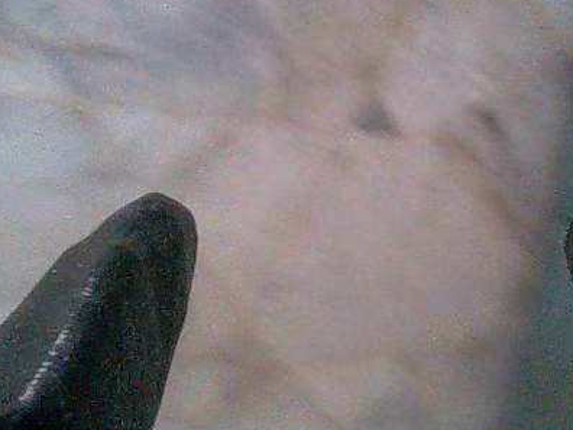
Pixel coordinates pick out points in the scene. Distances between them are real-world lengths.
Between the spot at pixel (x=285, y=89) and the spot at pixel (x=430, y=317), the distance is 35.8 cm.
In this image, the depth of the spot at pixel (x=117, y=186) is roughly 66.9 cm.
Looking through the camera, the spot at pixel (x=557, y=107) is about 80.5 cm away.
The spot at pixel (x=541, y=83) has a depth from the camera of 80.0 cm.
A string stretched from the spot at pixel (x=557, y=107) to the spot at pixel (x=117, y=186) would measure 59.8 cm.
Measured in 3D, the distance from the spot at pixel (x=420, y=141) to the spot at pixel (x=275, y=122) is 19.8 cm.
